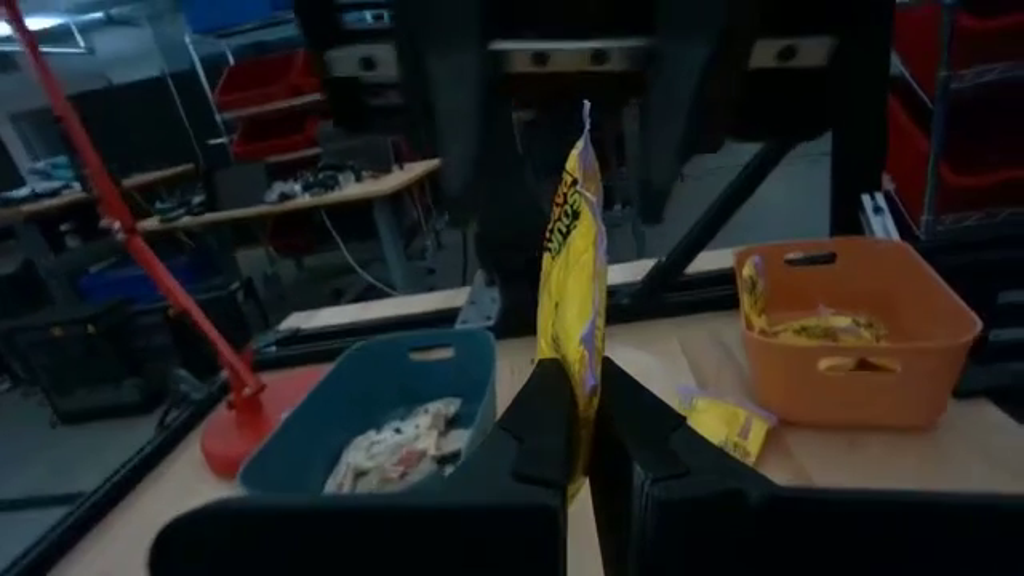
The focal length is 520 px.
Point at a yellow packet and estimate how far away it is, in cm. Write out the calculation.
Location: (733, 426)
Endpoints: (681, 399), (763, 441)
Size in the image = sqrt((763 - 681)**2 + (441 - 399)**2) = 92 px
Actual size ~ 7.1 cm
Distance = focal length * actual size / size in the image = 520 * 7.1 / 92 = 40.1 cm
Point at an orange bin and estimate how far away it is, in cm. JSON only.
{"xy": [866, 277], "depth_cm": 48.2}
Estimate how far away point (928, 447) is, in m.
0.35
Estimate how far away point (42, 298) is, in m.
2.86
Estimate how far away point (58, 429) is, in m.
2.42
